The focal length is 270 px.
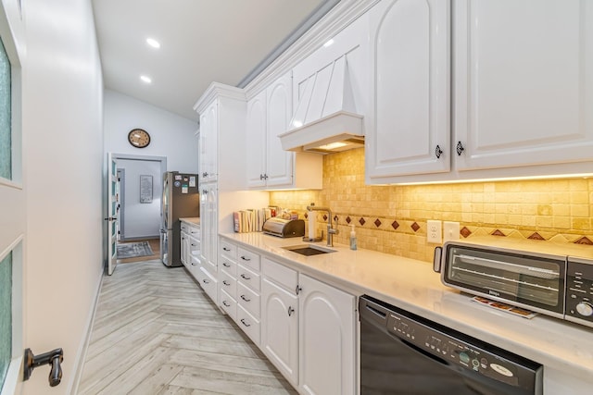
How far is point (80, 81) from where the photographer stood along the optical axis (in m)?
2.12

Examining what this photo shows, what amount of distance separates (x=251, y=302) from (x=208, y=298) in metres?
1.51

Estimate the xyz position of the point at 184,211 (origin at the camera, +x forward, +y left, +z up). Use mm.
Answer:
(4844, 1980, -246)

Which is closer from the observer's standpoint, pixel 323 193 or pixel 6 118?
pixel 6 118

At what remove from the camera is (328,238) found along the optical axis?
2.11m

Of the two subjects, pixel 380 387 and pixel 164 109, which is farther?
pixel 164 109

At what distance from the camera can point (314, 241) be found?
90.4 inches

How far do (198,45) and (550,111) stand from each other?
11.0 feet

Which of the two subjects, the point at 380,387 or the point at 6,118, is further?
the point at 380,387

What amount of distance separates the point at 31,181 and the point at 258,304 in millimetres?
1579

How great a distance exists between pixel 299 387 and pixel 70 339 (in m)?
1.43

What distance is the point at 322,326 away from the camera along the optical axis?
143 cm

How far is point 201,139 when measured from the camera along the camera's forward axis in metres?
3.62

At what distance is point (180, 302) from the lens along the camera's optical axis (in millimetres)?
3305

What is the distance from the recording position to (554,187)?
1.14m

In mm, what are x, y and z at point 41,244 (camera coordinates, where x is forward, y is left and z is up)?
(1111, 1039, -192)

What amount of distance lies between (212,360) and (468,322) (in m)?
2.01

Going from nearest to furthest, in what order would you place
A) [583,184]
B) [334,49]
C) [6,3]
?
[6,3] → [583,184] → [334,49]

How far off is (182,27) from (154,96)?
9.08ft

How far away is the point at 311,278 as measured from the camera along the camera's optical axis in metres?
1.52

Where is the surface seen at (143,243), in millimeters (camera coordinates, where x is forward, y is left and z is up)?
(7168, 4024, -1216)

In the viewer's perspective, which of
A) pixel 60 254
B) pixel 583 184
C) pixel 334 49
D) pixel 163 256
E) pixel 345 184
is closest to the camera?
pixel 583 184

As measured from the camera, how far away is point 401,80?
137 cm
